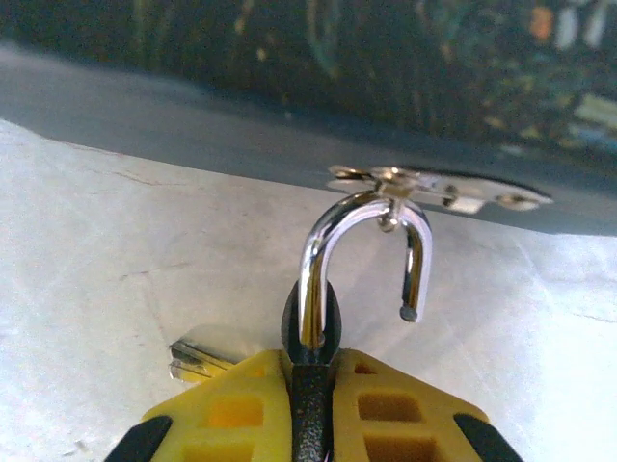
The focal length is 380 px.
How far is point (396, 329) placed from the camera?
0.374 ft

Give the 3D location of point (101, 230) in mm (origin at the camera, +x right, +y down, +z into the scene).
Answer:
(-52, 0, 96)

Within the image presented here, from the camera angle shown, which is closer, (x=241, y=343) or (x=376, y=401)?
(x=376, y=401)

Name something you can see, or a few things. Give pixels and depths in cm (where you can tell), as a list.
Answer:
- silver shackle (361,217)
- blue painted tin (290,115)
- key (197,361): 10.2 cm
- padlock (310,322): 7.0 cm

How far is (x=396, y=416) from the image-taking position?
0.227ft

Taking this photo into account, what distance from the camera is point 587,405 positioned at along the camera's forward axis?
0.427 ft

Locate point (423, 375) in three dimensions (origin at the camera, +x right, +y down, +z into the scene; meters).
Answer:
(0.037, 0.045, 0.117)

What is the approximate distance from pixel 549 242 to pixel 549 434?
0.066m

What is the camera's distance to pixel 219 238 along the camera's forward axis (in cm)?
10.2

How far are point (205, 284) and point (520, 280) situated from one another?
0.099 metres

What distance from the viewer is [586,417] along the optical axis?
5.13 inches

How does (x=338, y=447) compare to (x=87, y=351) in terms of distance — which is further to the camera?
(x=87, y=351)

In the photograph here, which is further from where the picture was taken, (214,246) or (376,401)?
(214,246)

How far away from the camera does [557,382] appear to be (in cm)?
12.7

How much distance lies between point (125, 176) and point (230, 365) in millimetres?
58

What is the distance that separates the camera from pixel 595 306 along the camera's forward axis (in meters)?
0.129

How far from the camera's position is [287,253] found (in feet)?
0.348

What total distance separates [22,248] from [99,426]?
0.164 ft
